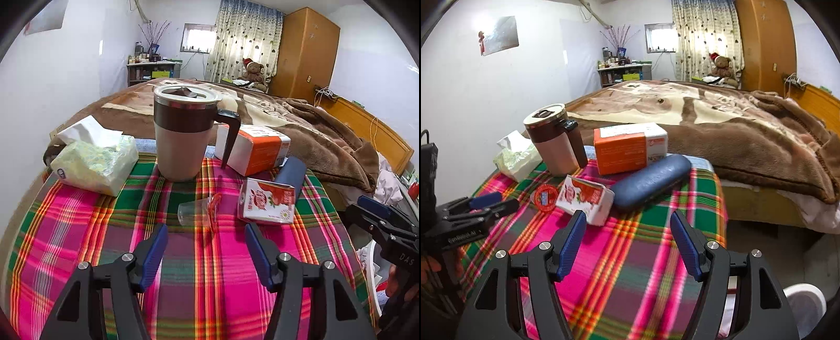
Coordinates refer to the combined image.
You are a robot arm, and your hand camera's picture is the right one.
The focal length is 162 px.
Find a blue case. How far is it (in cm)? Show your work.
Pixel: (651, 181)
Opposite edges: (643, 168), (658, 197)
Apparent size = sqrt((658 - 643)**2 + (197 - 168)**2) = 33 px
Real size ~ 5.1 cm
Depth = focal length * real size / apparent size = 162 * 5.1 / 33 = 25.0 cm
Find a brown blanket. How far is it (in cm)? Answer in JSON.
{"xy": [722, 126], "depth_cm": 47.4}
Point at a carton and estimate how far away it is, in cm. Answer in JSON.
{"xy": [586, 199], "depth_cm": 20.5}
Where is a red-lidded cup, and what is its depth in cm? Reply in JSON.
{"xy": [546, 197], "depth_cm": 23.6}
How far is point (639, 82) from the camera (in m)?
1.480
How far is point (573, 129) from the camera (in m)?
0.245
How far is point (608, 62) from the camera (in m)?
2.014
